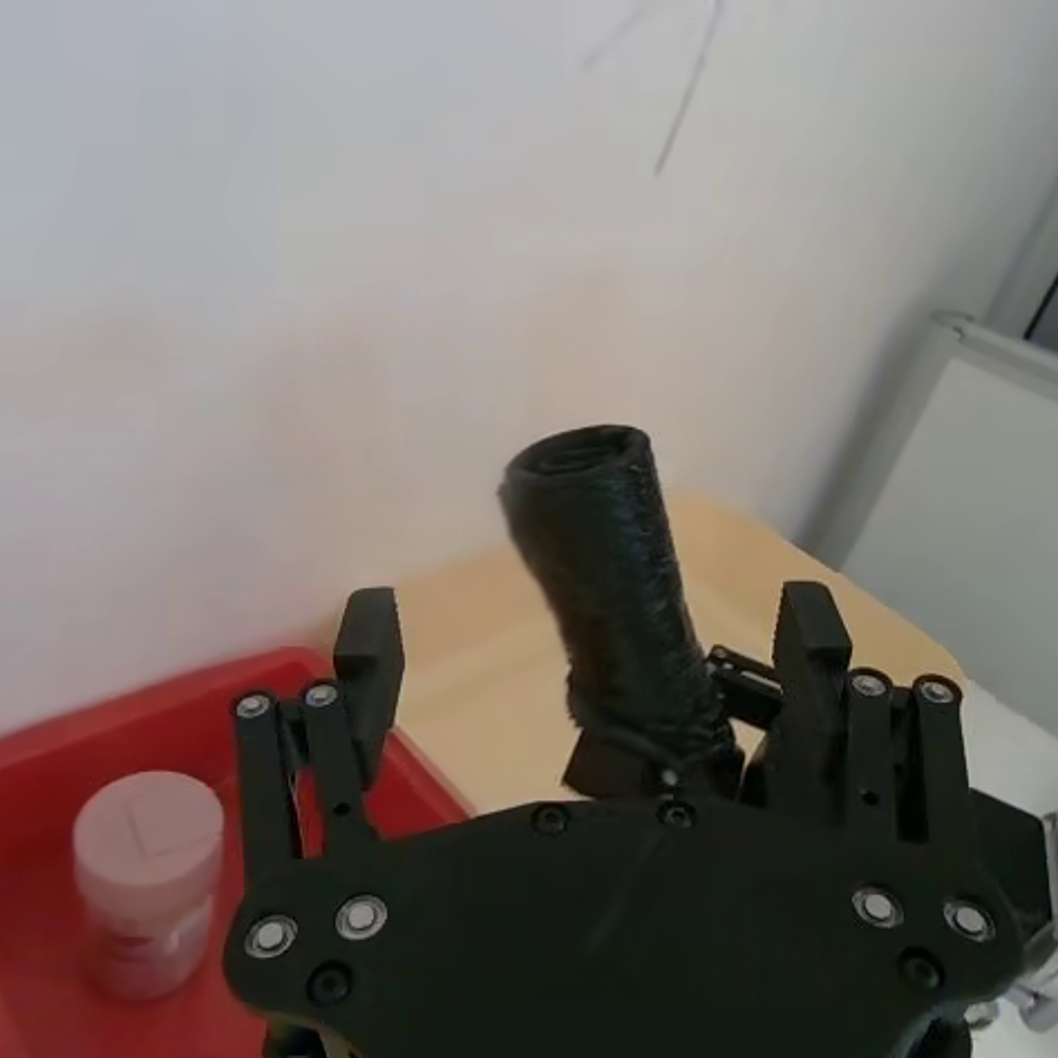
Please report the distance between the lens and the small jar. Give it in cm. 31.7 cm
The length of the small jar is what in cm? 8.9 cm
